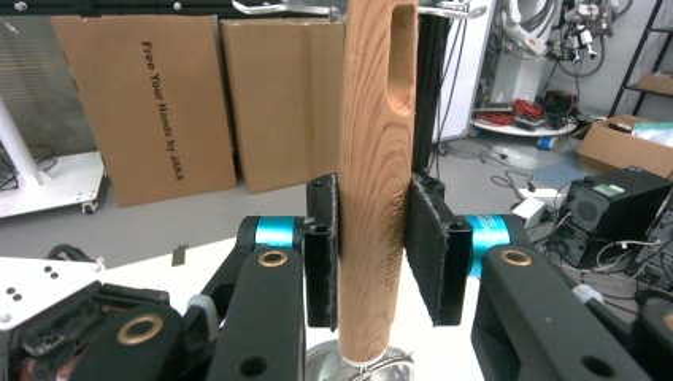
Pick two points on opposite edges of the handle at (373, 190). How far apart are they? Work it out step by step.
Actual size ≈ 1.9 cm
Edges: (340, 188), (406, 192)
Apparent size = √((406 - 340)² + (192 - 188)²) = 66 px
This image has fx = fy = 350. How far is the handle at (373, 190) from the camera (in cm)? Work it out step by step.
Distance from the camera = focal length · actual size / apparent size = 350 · 1.9 / 66 = 10.1 cm
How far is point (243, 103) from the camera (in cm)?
173.0
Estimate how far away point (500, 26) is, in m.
2.465
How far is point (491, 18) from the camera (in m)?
2.284
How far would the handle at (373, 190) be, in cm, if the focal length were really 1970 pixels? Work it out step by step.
Distance from the camera = focal length · actual size / apparent size = 1970 · 1.9 / 66 = 56.7 cm
